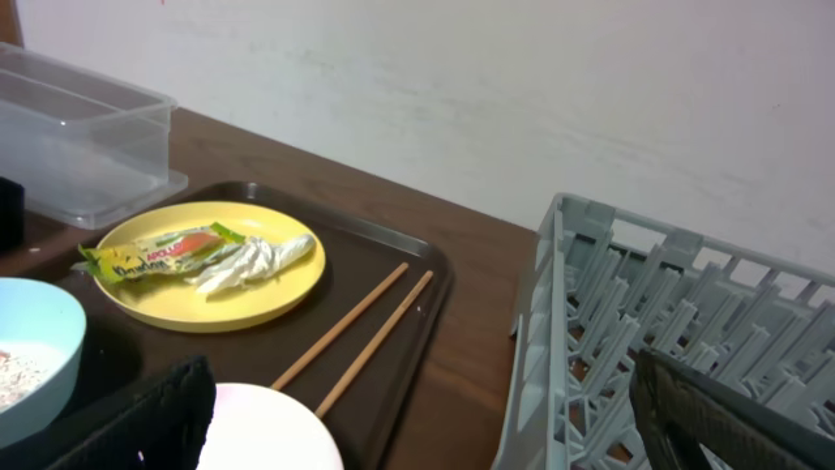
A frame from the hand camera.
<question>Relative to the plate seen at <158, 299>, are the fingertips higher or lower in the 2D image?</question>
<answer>Lower</answer>
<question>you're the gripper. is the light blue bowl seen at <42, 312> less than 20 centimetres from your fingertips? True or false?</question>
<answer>False</answer>
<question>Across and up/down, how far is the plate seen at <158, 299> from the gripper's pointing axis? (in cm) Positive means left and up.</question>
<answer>(20.2, -11.3)</answer>
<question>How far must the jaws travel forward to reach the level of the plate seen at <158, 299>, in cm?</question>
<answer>20.5</answer>
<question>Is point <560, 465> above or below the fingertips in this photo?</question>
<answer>Below</answer>
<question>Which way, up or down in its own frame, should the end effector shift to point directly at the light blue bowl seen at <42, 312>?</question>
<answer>down</answer>
